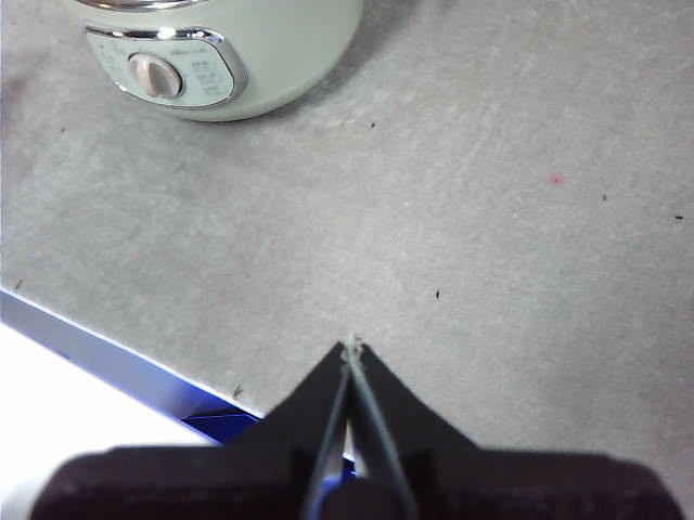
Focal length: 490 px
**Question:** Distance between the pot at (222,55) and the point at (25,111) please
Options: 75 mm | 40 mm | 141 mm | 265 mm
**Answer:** 265 mm

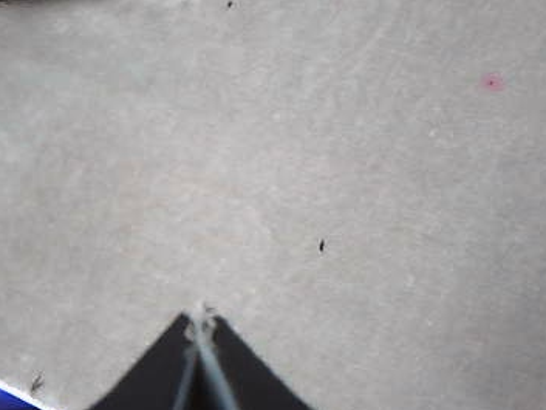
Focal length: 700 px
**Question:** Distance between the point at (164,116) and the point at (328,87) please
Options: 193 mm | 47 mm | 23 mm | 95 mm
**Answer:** 95 mm

